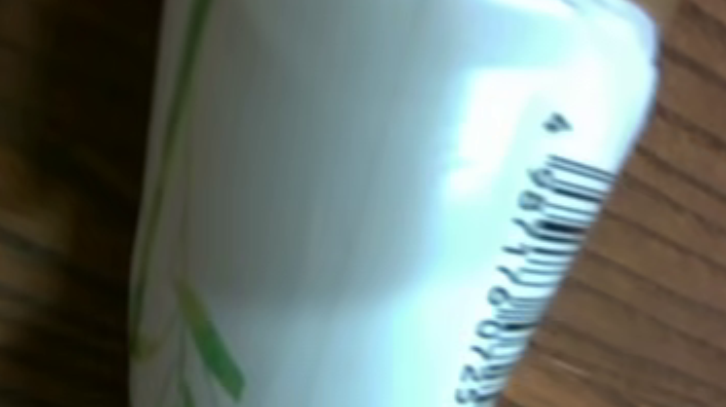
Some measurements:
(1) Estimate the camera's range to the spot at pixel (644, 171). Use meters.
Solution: Close to 0.145 meters.
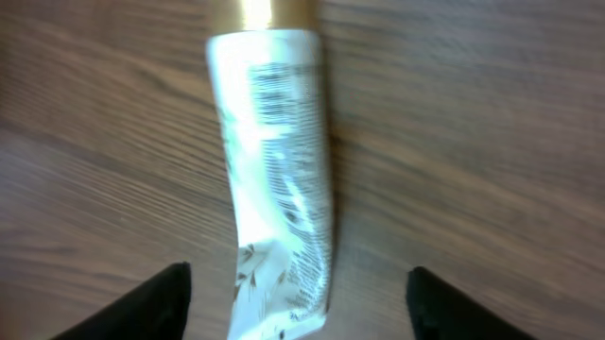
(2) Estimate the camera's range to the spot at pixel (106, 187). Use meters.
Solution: Close to 0.224 meters.
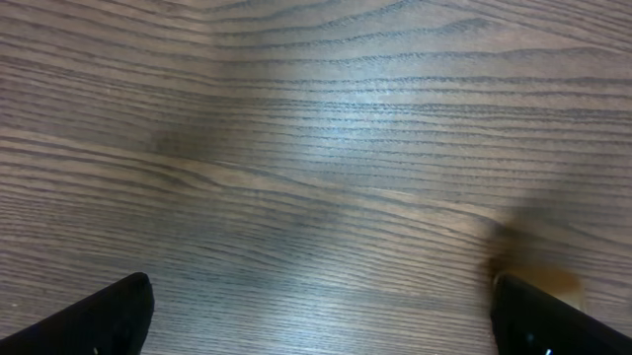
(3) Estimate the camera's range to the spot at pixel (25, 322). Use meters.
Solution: Close to 0.207 meters.
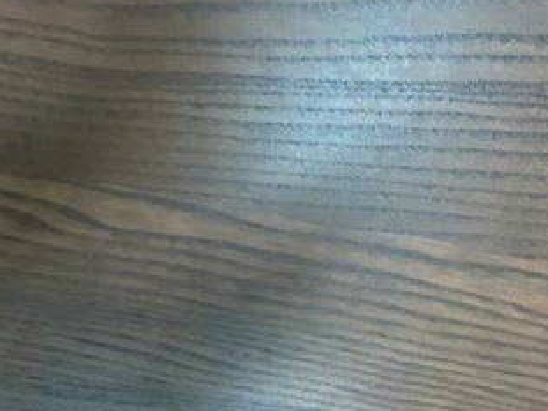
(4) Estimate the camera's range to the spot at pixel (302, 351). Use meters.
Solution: Close to 0.219 meters.
